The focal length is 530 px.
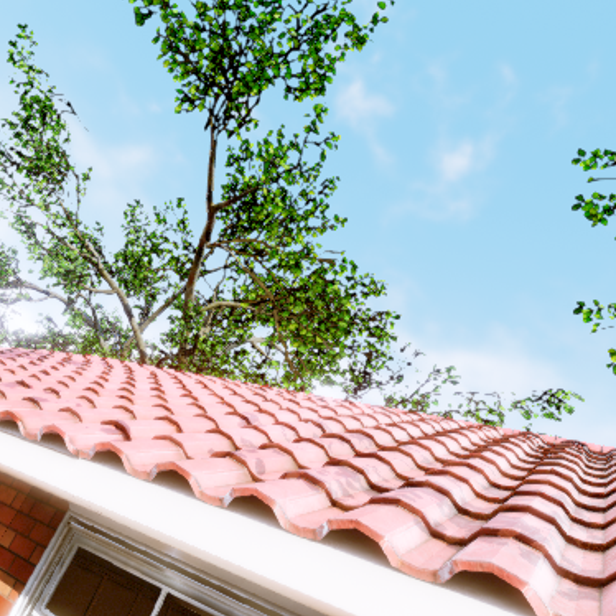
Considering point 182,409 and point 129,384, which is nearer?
point 182,409

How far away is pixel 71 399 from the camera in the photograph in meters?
4.35

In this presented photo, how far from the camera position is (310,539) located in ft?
7.58

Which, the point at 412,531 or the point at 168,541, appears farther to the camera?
the point at 168,541

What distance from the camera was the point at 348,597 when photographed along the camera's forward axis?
2110 mm

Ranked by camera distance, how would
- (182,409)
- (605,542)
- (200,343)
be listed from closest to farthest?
(605,542), (182,409), (200,343)

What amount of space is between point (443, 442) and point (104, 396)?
331 centimetres

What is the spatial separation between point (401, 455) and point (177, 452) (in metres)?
1.76

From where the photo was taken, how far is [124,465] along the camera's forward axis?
111 inches

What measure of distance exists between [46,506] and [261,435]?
1.69 metres

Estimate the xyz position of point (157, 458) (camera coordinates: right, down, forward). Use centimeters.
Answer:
(-91, 90, 301)

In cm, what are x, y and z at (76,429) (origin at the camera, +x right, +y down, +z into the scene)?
(-149, 78, 318)

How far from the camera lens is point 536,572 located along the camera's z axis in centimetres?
207

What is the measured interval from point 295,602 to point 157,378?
5.13m

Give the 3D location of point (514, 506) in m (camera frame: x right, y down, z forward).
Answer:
(1.04, 1.04, 2.93)

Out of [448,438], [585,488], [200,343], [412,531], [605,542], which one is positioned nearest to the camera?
[412,531]

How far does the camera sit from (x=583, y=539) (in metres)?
2.84

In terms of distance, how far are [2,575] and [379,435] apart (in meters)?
3.27

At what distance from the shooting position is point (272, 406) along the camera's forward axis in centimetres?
623

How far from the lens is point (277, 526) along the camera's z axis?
94.7 inches

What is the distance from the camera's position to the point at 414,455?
4.19 meters

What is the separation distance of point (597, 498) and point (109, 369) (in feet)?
20.7
